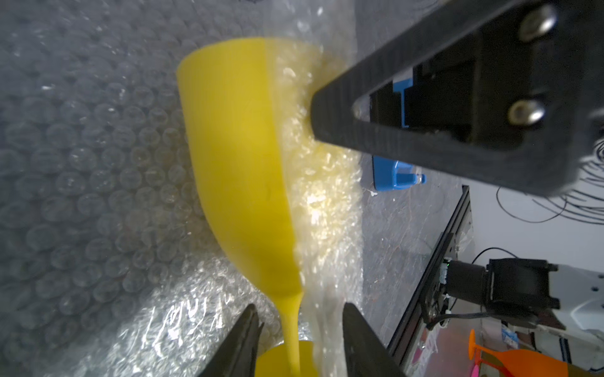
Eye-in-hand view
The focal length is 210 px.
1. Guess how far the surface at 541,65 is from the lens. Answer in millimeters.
58
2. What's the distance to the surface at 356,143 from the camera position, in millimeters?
74
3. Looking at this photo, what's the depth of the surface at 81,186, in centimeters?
9.3
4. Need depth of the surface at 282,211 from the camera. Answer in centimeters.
7.7
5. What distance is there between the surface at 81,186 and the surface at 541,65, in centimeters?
17.0
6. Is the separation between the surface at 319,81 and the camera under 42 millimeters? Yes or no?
no
